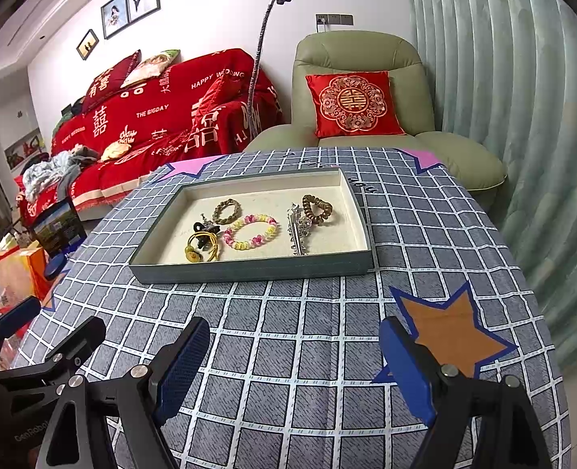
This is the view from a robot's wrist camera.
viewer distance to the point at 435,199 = 376 mm
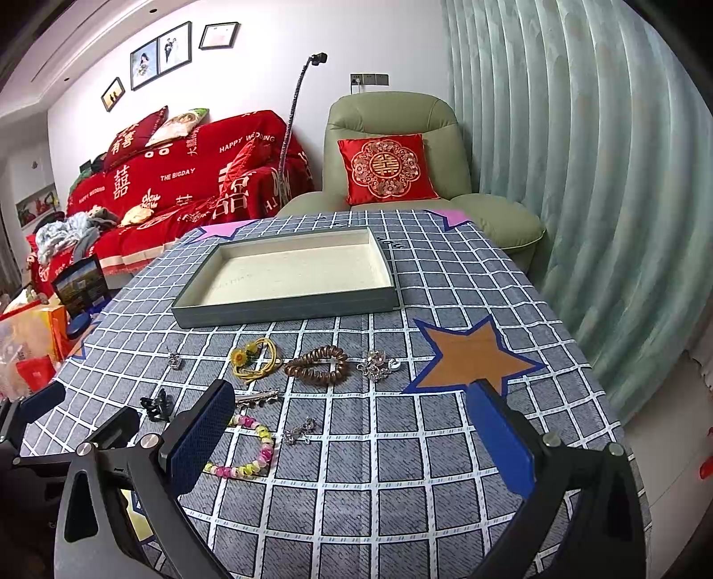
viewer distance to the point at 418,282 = 381 mm
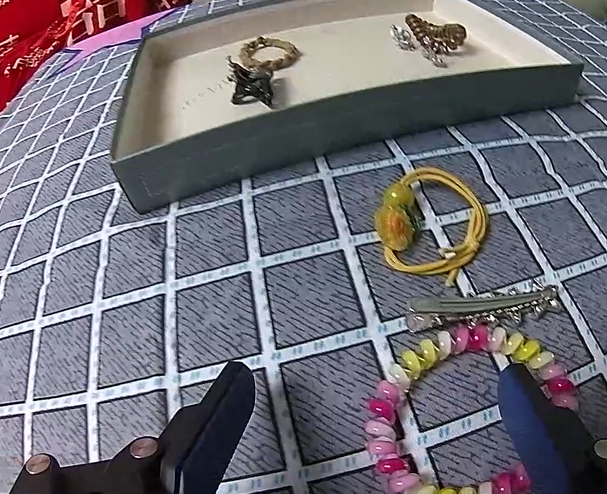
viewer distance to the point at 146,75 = 284 mm
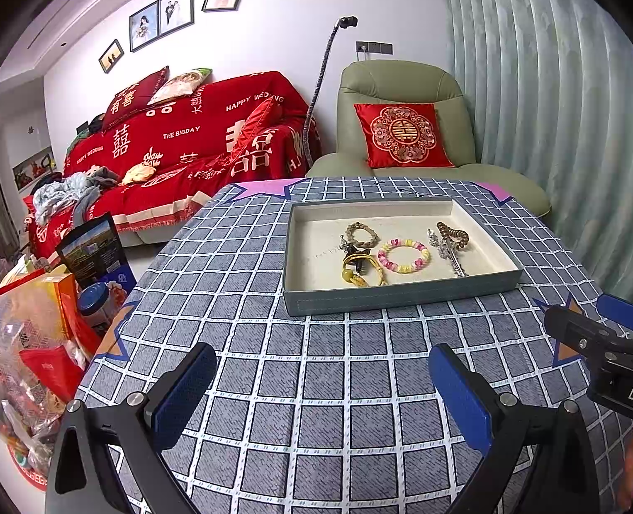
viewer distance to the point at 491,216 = 424 mm
